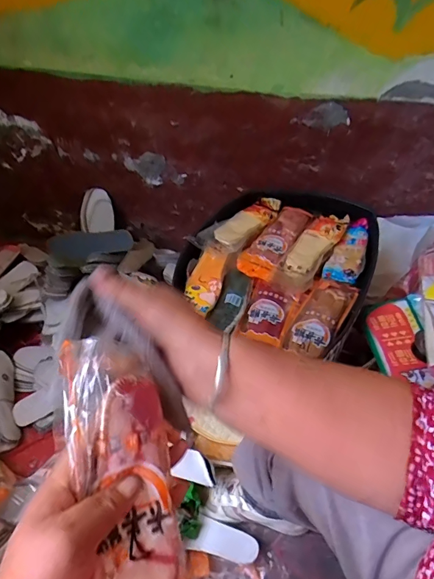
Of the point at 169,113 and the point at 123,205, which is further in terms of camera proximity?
the point at 123,205

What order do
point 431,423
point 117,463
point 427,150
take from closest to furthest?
point 117,463 < point 431,423 < point 427,150

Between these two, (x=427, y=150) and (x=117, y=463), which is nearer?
(x=117, y=463)

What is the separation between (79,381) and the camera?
0.26 meters

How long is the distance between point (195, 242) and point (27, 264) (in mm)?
528

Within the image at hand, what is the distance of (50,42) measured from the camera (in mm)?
940

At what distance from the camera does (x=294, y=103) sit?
3.177 ft

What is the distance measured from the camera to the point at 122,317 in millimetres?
319

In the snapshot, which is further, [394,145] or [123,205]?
[123,205]

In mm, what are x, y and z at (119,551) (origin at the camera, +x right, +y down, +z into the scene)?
(-60, 161, 245)

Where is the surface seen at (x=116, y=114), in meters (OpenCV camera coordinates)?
(-0.263, -0.457, 1.043)

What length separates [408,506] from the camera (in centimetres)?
30.3

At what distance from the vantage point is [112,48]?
949 millimetres

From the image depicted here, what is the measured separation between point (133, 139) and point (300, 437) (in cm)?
98.3

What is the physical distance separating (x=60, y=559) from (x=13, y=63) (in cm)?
111.6

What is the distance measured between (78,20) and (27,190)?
0.51m

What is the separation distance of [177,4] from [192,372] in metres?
0.92

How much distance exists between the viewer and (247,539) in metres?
0.69

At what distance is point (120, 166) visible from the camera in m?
1.14

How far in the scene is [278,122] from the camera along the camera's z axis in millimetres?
1014

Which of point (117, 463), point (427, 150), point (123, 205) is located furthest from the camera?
point (123, 205)

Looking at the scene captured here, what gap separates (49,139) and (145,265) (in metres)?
0.43

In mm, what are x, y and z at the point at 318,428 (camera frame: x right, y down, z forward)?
(78, 107, 306)
